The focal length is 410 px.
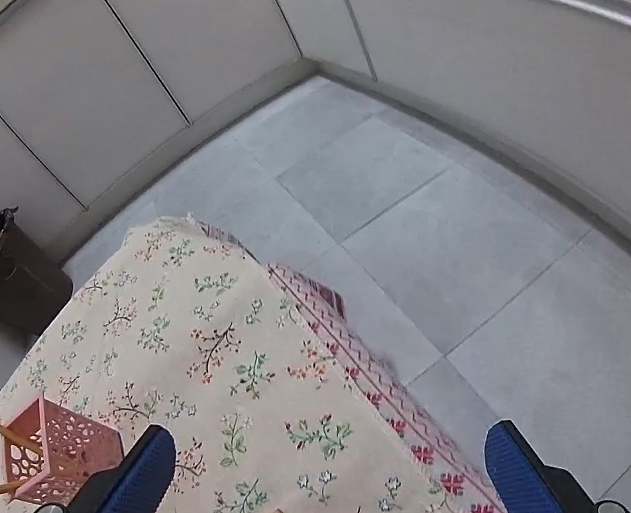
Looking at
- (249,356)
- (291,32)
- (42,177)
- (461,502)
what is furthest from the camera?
(291,32)

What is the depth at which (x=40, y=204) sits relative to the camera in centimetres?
101.7

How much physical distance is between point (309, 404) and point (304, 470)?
0.164 ft

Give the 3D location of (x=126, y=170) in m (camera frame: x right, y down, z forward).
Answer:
(-0.564, -0.275, 1.122)

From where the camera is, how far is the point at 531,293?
55.3cm

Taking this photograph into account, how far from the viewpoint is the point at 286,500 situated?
9.85 inches

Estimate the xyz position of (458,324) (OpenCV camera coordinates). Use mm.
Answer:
(210, 97, 568)

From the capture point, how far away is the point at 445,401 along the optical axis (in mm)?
506

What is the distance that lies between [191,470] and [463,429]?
1.155 ft

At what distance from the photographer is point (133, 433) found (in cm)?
33.7

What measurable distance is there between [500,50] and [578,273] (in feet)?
1.187

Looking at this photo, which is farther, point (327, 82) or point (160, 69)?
point (327, 82)

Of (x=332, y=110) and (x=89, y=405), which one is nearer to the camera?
(x=89, y=405)

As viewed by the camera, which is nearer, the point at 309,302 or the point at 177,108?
the point at 309,302

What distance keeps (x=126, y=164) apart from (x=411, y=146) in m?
0.811

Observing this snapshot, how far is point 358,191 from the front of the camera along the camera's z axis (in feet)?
2.712

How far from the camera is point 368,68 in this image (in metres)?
0.909

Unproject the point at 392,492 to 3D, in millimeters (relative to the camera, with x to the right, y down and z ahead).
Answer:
(48, 148, 225)

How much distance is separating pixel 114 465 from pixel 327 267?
0.499m

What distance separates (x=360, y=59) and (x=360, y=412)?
0.880 metres

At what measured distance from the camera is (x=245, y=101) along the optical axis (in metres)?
1.200

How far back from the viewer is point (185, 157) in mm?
1207

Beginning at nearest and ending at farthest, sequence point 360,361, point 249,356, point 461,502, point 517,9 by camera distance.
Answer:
point 461,502
point 360,361
point 249,356
point 517,9
